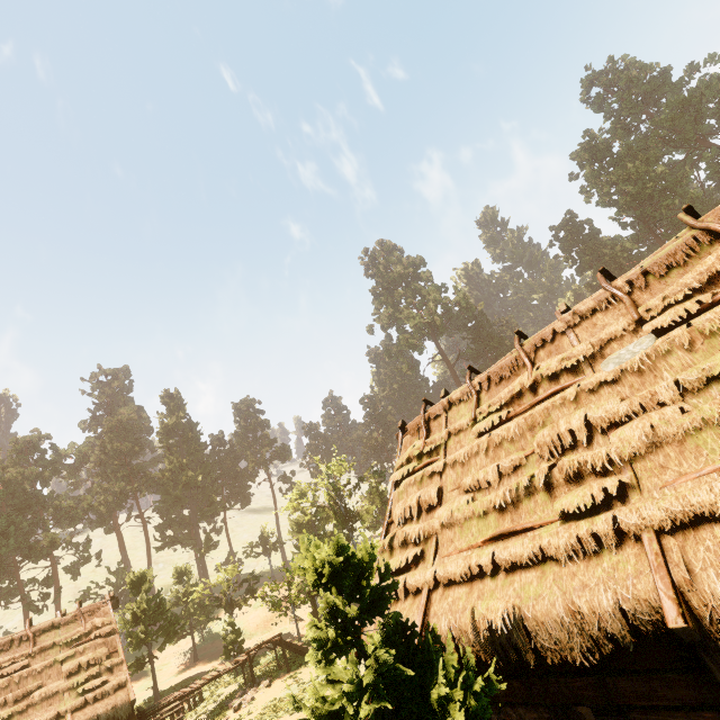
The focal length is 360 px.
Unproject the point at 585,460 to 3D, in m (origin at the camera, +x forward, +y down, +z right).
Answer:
(5.76, 1.61, 3.61)

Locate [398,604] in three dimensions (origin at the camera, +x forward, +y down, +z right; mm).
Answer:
(7410, 5037, 799)

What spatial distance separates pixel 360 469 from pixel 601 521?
7595cm

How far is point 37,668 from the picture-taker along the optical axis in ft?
52.2

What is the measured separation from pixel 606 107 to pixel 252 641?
9224 centimetres

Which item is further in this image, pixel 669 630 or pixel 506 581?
pixel 506 581

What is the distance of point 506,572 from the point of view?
5.85 m

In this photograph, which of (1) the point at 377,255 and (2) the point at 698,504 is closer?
(2) the point at 698,504

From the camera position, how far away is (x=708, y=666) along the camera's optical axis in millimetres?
3973

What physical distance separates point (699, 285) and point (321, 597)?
5026cm

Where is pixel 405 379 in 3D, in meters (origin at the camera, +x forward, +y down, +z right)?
(72.69, 3.98, 9.20)

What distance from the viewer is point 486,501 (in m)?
7.01

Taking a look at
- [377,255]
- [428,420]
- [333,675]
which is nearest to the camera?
[333,675]

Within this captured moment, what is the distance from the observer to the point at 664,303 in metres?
6.41

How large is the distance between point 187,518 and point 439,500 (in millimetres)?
59679

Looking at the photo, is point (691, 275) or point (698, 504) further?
point (691, 275)

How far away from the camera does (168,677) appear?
3266cm

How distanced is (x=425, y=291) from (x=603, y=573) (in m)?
62.9

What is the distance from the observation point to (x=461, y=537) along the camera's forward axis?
716 cm

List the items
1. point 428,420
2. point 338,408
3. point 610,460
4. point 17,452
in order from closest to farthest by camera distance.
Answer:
point 610,460, point 428,420, point 17,452, point 338,408

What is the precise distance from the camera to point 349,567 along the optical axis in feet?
17.1

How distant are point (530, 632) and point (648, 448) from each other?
122 inches

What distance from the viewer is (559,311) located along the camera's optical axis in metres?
8.61
